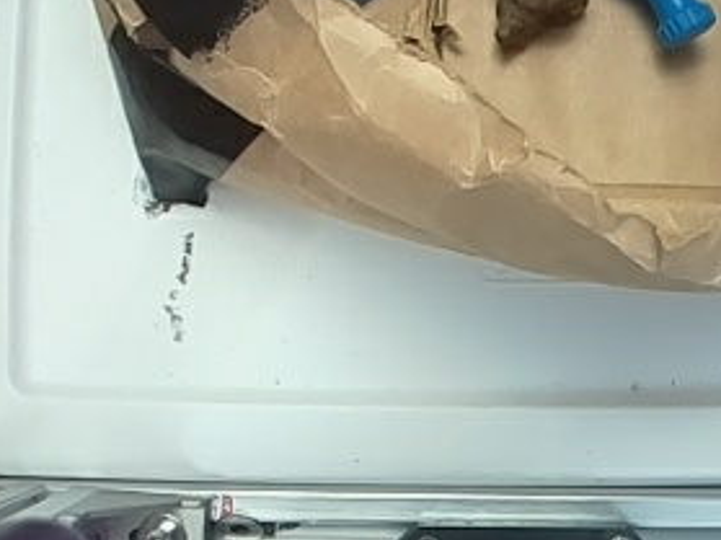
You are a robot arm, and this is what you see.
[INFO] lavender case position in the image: Not visible
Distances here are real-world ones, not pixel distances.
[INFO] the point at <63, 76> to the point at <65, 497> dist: 142 mm
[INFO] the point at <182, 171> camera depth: 268 mm
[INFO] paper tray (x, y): <469, 171>
